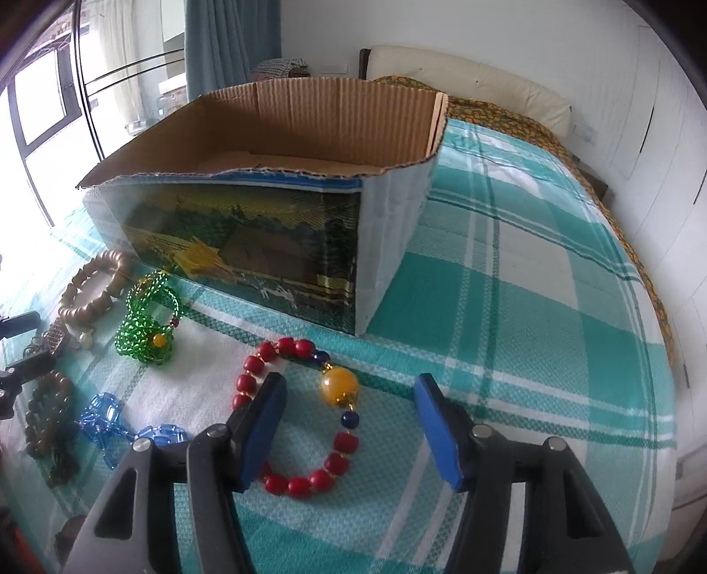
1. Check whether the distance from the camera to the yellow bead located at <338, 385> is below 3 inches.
nope
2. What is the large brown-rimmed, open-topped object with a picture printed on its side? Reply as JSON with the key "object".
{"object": "cardboard box"}
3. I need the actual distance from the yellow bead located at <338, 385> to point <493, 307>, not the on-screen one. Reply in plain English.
The distance of the yellow bead located at <338, 385> from point <493, 307> is about 4.2 inches.
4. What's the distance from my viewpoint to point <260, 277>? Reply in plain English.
The scene depth at point <260, 277> is 4.9 inches.
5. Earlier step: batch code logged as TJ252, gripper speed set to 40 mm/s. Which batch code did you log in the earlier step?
TJ252
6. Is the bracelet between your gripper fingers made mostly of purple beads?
No, its beads are mostly red.
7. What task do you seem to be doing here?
Picking up beaded jewellery, perhaps to box it
